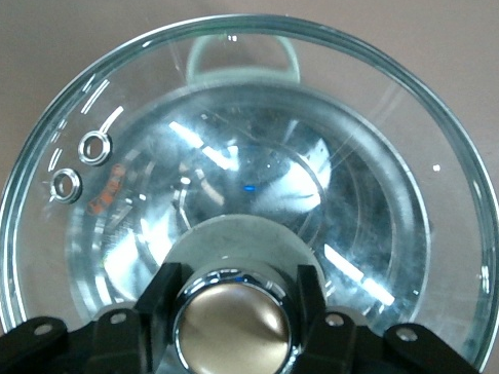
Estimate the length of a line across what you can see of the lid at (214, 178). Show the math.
Real span ~ 21.8 cm
Edge pixels: (16, 162), (495, 202)
Span in the image = sqrt((495 - 16)**2 + (202 - 162)**2) = 481 px
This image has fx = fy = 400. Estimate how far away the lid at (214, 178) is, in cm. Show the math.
Depth = focal length * real span / span in the image = 400 * 21.8 / 481 = 18.1 cm
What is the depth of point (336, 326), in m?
0.113
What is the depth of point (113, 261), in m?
0.190
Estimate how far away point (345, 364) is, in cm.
9.0
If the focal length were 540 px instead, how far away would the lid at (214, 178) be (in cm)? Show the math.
Depth = focal length * real span / span in the image = 540 * 21.8 / 481 = 24.5 cm
